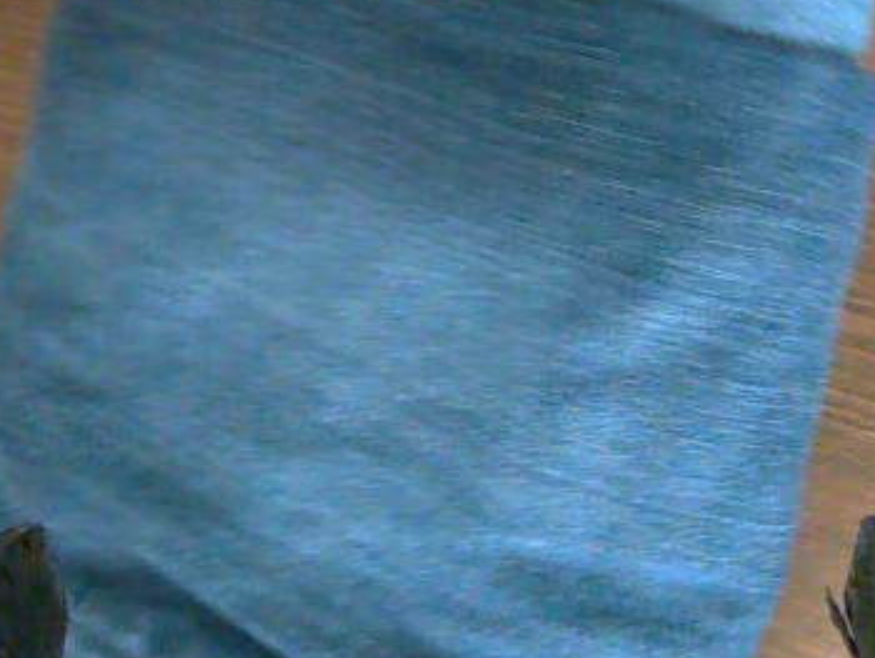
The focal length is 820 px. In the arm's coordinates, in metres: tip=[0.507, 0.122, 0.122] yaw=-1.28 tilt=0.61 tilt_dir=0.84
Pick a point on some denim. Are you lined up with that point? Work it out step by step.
Denim: pixel (523, 361)
Spot straight below the gripper: (588, 458)
Gap right in the picture ≈ -0.013 m
Gap up in the picture ≈ 0.020 m
Picture right, in the arm's axes = (cos(yaw), sin(yaw)) = (cos(-1.28), sin(-1.28)) = (0.287, -0.958)
Picture up, in the arm's axes = (-sin(yaw), cos(yaw)) = (0.958, 0.287)
Move = gap right × picture right + gap up × picture up = -0.013 × (0.287, -0.958) + 0.020 × (0.958, 0.287) = (0.015, 0.018) m
Goal = tip + move = (0.507, 0.122) + (0.015, 0.018) = (0.522, 0.140) m
Distance to move = √(0.015² + 0.018²) = 0.023 m
Lined up (within 0.02 m)? 0.023 ≥ 0.02, so no
